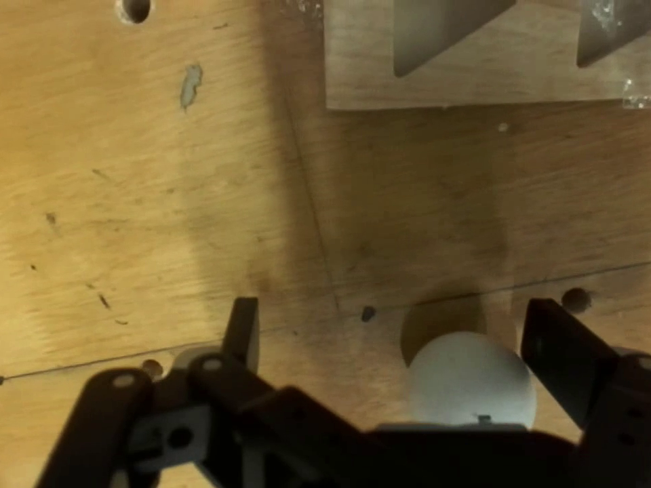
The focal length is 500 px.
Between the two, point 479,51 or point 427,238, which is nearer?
point 479,51

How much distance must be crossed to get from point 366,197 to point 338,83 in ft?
0.136

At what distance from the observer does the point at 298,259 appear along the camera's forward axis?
178 mm

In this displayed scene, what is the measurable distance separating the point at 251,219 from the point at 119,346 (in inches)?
3.09

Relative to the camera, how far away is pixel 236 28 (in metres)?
0.157

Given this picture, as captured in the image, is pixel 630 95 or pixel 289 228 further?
pixel 289 228

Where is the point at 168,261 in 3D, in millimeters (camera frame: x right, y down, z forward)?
(-59, 7, 183)

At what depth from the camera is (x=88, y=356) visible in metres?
0.198

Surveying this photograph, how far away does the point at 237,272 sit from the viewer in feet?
0.596

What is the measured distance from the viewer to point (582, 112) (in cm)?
15.7

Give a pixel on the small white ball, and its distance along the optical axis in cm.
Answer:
[466,380], 14.8 cm

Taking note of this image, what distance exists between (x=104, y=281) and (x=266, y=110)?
0.091 metres

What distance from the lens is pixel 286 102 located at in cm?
16.2

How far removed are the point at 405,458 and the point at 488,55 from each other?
10.9 cm

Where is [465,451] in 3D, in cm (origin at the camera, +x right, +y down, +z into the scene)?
(2.5, 3.8, 9.1)

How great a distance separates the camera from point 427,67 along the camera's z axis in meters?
0.141

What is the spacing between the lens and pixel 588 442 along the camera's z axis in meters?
0.085
